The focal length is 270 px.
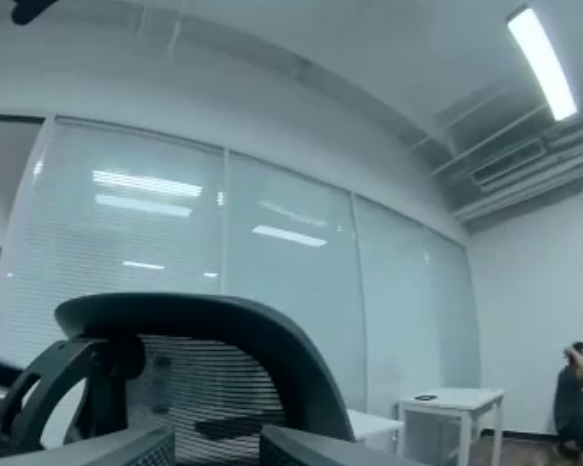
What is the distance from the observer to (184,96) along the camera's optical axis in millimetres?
1760

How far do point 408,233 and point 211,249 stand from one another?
6.434ft

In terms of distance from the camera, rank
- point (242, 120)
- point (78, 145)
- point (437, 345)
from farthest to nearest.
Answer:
point (437, 345) > point (242, 120) > point (78, 145)

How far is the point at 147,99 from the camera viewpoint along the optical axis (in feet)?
5.189

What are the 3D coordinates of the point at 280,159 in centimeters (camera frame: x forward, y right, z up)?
(197.6, -7.1, 52.5)

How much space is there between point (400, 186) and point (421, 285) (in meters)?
1.012

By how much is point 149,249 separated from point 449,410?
209.6 centimetres

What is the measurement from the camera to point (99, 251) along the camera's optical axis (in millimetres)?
1080

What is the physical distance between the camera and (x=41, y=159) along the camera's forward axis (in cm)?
106.9

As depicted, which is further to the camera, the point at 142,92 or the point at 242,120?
the point at 242,120

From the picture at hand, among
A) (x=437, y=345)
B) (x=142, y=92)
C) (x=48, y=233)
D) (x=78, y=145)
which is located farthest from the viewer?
(x=437, y=345)

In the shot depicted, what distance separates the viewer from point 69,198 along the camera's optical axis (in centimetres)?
109.1

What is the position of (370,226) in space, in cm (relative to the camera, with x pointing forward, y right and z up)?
(228.6, 64.3, 6.1)

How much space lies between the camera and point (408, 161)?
322.5 cm

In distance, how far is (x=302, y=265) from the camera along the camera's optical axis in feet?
5.673

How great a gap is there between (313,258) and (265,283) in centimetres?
41.9

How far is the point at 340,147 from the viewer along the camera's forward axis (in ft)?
8.137

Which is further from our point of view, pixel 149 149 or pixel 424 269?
pixel 424 269

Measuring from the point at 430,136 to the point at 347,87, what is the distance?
1098 mm

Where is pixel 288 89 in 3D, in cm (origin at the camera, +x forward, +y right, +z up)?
(245.6, 2.2, 131.3)

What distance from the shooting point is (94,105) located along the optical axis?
4.454 ft

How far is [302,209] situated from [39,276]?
163.5 cm

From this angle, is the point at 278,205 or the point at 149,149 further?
the point at 278,205
